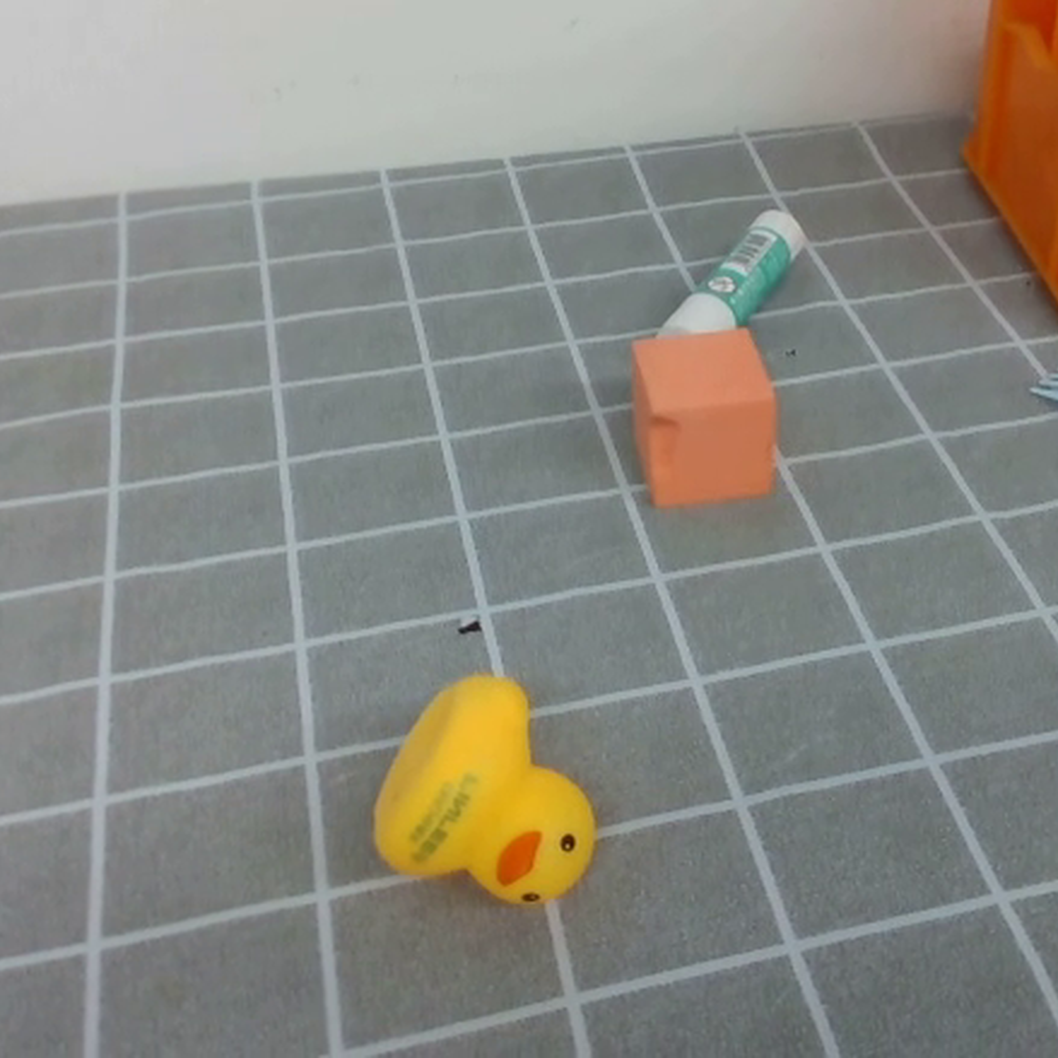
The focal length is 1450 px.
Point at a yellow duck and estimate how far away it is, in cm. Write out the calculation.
Location: (468, 803)
Edges: (395, 759), (590, 812)
Apparent size = √((590 - 395)² + (812 - 759)²) = 202 px
Real size ≈ 4.6 cm
Distance = focal length · real size / apparent size = 1450 · 4.6 / 202 = 33.0 cm
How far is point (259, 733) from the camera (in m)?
0.370
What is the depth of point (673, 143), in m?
0.612
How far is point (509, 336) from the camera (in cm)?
50.6
